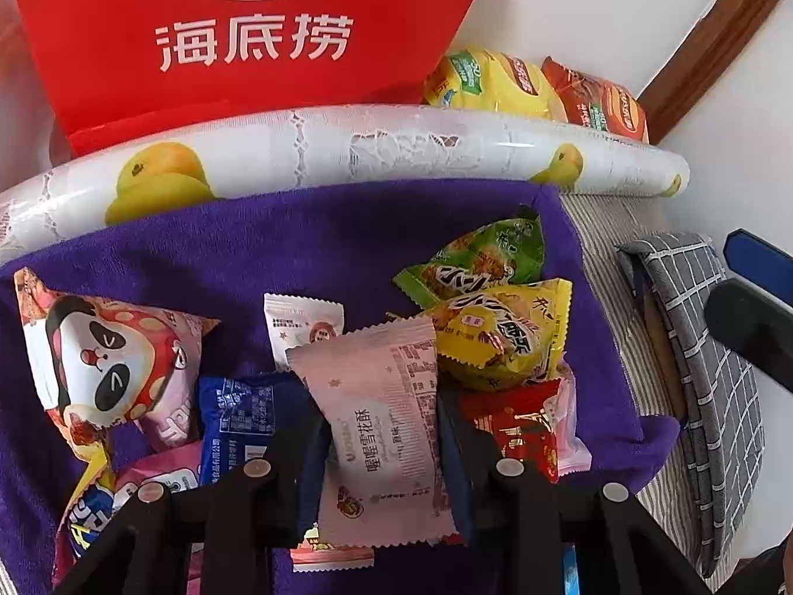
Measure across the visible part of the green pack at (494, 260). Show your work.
Physical size: about 7.7 cm
Edges: (410, 299), (543, 238)
Apparent size = sqrt((543 - 410)^2 + (299 - 238)^2) = 146 px
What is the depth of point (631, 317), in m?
0.255
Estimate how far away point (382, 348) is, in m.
0.120
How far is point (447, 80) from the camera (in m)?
0.221
